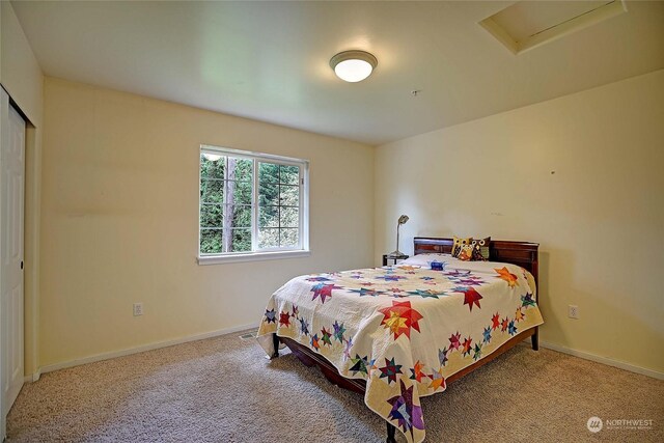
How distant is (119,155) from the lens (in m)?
2.74

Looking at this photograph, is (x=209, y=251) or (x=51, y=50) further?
(x=209, y=251)

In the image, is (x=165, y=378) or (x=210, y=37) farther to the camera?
(x=165, y=378)

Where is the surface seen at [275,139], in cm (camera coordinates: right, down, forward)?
(-67, -98, 367)

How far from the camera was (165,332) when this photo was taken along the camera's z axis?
2.94m

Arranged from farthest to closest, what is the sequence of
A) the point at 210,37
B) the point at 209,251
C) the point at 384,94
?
the point at 209,251 > the point at 384,94 > the point at 210,37

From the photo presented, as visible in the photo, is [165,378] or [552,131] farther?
[552,131]

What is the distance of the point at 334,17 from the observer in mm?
1752

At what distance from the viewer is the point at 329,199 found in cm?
418

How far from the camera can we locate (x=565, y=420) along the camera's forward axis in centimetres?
181

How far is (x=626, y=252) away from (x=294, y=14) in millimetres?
3067

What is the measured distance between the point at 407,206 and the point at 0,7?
391cm

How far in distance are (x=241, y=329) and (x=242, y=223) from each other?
1173mm

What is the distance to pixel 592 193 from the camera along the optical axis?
2689 mm

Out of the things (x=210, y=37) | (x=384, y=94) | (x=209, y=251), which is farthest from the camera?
(x=209, y=251)

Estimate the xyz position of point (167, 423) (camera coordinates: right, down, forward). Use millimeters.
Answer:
(-955, 1175, 1792)

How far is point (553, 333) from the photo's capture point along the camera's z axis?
289cm

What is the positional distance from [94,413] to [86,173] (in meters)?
1.83

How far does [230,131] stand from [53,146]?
4.87 feet

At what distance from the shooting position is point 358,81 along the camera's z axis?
2.44 metres

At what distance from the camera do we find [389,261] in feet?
13.5

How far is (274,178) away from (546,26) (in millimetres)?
2855

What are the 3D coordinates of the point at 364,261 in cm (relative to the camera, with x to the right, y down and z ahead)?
(49, 60, 459)
